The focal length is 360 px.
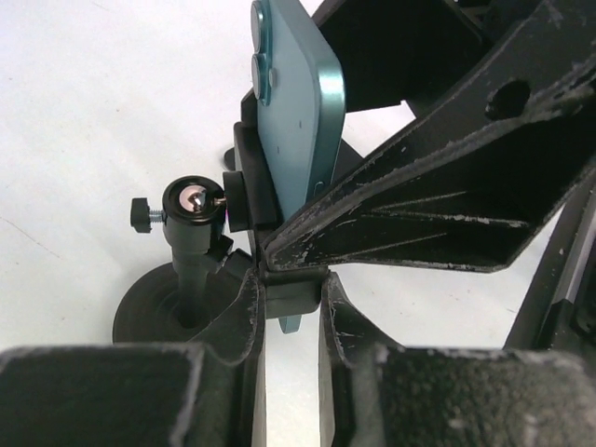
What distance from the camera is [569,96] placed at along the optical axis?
2.79 inches

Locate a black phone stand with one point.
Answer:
(191, 207)

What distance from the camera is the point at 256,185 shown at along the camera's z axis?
0.484ft

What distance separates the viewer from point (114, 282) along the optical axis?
29.8 centimetres

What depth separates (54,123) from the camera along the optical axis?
36.5 cm

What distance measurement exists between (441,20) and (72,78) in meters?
0.417

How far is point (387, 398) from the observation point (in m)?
0.031

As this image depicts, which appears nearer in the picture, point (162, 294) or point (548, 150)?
point (548, 150)

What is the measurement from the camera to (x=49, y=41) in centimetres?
42.4

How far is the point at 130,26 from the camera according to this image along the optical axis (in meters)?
0.476

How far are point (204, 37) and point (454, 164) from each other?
1.660ft

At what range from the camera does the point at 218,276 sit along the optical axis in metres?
0.312

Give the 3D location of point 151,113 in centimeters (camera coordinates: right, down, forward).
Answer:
(-16.8, -12.7, 40.6)

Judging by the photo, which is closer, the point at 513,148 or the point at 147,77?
the point at 513,148

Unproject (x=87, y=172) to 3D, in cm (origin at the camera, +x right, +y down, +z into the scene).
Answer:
(-20.5, -5.1, 34.5)

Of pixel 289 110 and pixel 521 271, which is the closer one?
pixel 289 110

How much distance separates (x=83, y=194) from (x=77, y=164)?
0.119ft
